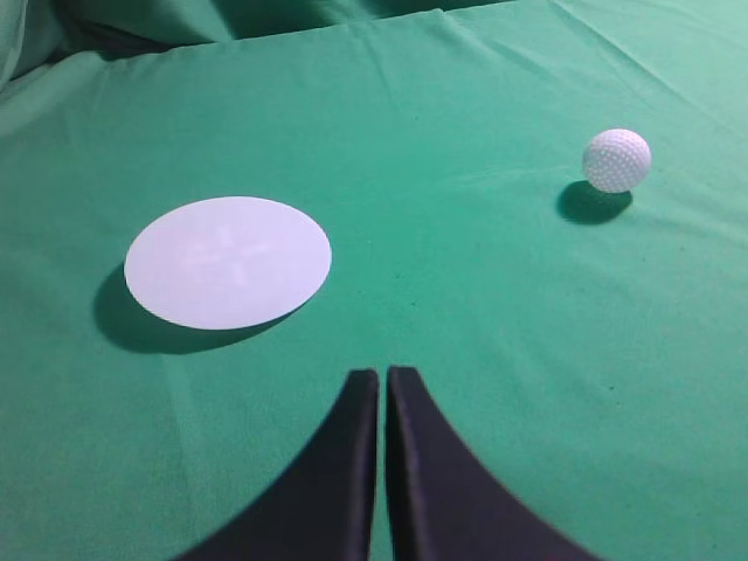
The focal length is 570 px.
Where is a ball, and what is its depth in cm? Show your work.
Position in the image: (616, 163)
Edges: (617, 129), (617, 192)
Apparent span = 192 - 129 = 63 px
Physical span ~ 3.7 cm
Depth = focal length * physical span / apparent span = 570 * 3.7 / 63 = 33.5 cm
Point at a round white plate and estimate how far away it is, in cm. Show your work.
Position in the image: (227, 262)
Edges: (126, 275), (330, 250)
Apparent span = sqrt((330 - 126)**2 + (275 - 250)**2) = 206 px
Physical span ~ 11.0 cm
Depth = focal length * physical span / apparent span = 570 * 11.0 / 206 = 30.4 cm
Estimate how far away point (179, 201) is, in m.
0.379
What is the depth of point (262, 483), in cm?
22.5
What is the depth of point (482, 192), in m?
0.366
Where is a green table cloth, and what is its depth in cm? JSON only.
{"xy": [569, 320], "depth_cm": 27.8}
